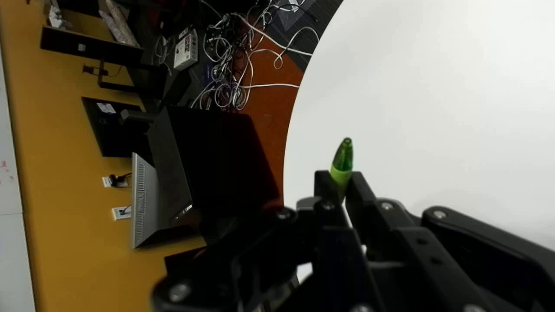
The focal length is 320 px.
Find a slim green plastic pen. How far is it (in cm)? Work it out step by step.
Location: (344, 157)
Edges: (331, 163), (352, 170)
Size in pixels = sqrt((352 - 331)^2 + (170 - 163)^2) = 22 px
Actual size ≈ 1.1 cm
Depth = focal length * actual size / size in pixels = 320 * 1.1 / 22 = 16.0 cm
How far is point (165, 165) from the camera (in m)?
1.367
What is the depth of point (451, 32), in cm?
28.4
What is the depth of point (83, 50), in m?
2.427
